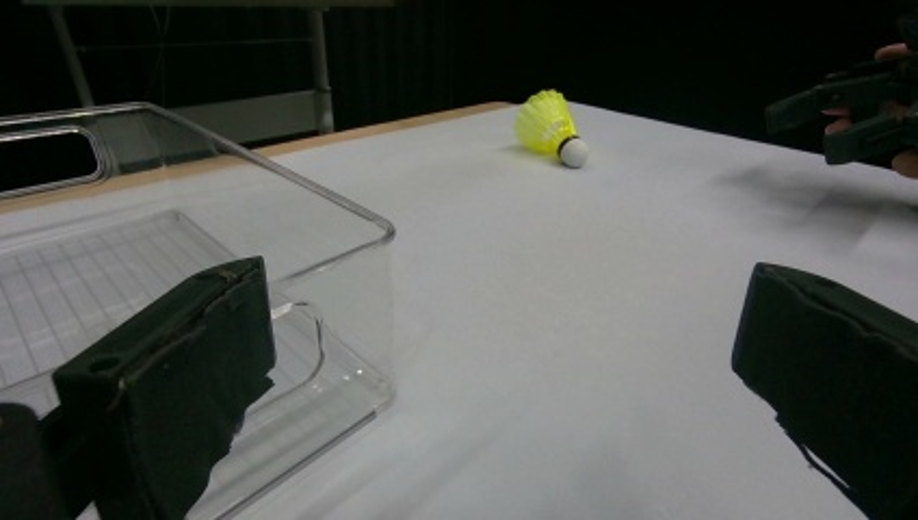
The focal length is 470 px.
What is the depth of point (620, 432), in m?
0.185
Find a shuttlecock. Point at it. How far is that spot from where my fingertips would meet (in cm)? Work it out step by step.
Where the fingertips would meet: pixel (501, 287), depth ≈ 11.2 cm
Shuttlecock: pixel (551, 124), depth ≈ 46.1 cm
Ahead = object depth − fingertip depth = 46.1 − 11.2 = 34.9 cm
Right of the fingertips ≈ 8.2 cm
Down from the fingertips ≈ -13.9 cm
Total distance = √(ahead² + right² + down²) = √(34.9² + 8.2² + (-13.9)²) = 38.5 cm
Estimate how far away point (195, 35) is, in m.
1.353
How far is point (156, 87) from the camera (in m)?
1.385
